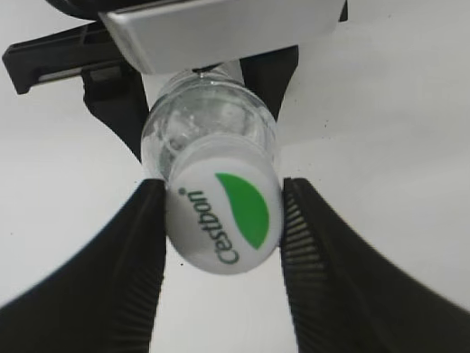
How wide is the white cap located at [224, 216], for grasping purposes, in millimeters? About 29 mm
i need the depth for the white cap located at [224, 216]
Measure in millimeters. About 109 mm
